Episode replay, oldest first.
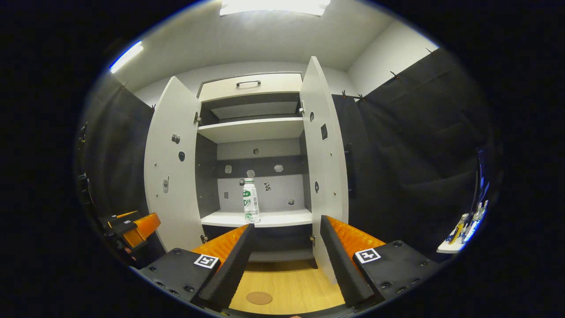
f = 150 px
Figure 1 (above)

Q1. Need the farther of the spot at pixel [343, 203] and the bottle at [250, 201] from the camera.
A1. bottle at [250, 201]

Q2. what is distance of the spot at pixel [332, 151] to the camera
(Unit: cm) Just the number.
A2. 31.8

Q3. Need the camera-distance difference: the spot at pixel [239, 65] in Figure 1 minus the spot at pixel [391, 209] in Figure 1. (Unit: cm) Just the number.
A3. 75.4

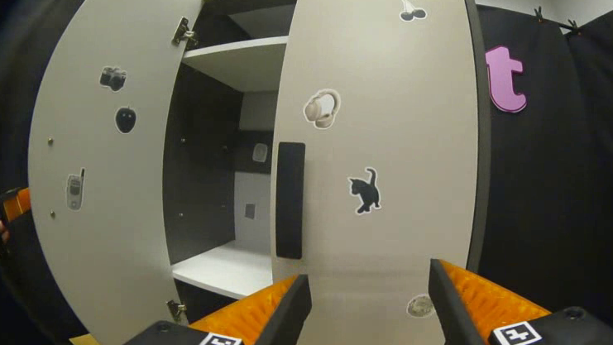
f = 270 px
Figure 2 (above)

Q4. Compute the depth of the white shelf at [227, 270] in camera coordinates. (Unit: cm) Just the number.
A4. 49.5

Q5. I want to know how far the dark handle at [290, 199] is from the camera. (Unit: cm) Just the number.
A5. 28.7

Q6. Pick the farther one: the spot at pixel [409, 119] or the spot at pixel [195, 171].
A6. spot at pixel [195, 171]

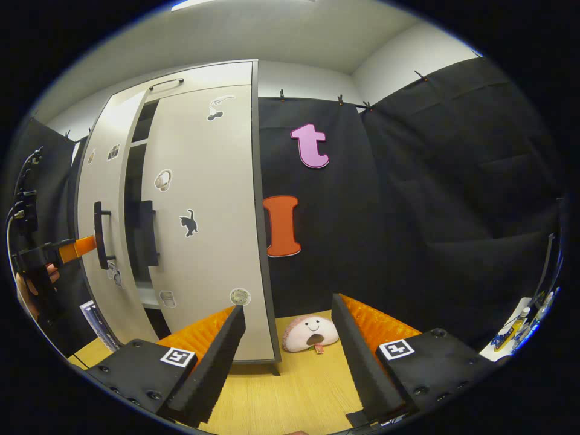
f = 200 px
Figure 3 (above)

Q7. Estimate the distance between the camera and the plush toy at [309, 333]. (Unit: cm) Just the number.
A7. 58.3

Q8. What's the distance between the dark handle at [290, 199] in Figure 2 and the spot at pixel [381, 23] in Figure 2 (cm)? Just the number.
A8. 28.8

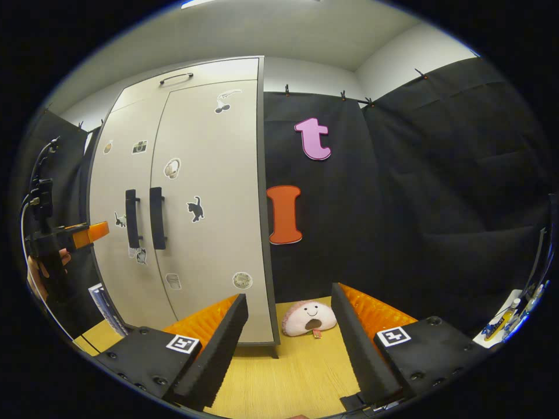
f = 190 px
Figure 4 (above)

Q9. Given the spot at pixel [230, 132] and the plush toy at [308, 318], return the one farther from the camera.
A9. plush toy at [308, 318]

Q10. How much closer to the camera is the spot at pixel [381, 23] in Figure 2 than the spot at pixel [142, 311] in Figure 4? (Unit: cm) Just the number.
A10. 5.4

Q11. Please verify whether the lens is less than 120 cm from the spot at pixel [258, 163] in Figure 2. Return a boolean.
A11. true

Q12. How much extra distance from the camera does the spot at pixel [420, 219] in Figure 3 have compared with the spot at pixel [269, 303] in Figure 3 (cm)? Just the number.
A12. 44.6

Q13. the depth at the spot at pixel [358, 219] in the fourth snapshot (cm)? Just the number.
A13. 99.5

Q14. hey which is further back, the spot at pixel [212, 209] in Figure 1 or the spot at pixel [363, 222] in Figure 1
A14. spot at pixel [363, 222] in Figure 1

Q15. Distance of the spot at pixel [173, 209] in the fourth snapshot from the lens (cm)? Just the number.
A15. 36.4

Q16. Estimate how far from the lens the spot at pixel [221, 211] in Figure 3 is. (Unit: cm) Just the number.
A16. 36.4

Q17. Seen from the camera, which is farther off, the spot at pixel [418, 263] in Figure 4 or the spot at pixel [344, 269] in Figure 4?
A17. spot at pixel [344, 269] in Figure 4

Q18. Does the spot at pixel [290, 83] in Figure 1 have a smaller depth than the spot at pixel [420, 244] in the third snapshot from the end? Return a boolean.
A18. false

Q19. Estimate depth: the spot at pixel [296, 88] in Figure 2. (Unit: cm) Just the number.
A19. 32.7

